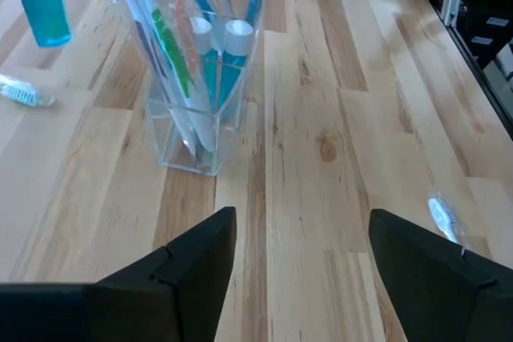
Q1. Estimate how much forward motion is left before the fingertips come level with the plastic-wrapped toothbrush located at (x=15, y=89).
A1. 0.188 m

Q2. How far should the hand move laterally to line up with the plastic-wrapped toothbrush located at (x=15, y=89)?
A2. left by 0.248 m

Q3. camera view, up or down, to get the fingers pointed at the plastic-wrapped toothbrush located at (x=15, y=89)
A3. up

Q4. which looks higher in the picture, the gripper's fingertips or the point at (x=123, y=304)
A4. the gripper's fingertips

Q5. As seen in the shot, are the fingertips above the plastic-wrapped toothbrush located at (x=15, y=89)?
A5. no

